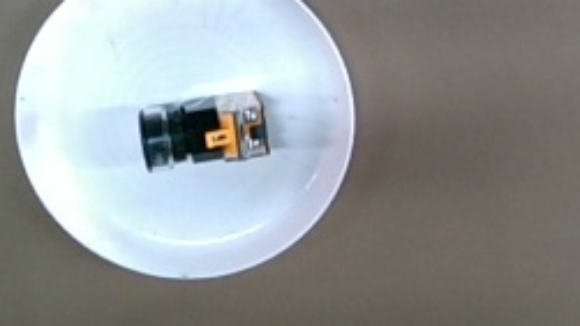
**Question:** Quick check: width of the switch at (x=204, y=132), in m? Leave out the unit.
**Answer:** 0.034

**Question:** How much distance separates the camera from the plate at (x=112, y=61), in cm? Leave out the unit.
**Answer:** 49.9

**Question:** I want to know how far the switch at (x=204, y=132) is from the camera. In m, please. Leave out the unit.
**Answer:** 0.474

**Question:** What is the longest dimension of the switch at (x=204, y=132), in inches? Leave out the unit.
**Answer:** 2.5

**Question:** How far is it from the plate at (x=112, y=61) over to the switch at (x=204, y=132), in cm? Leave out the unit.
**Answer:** 7.1

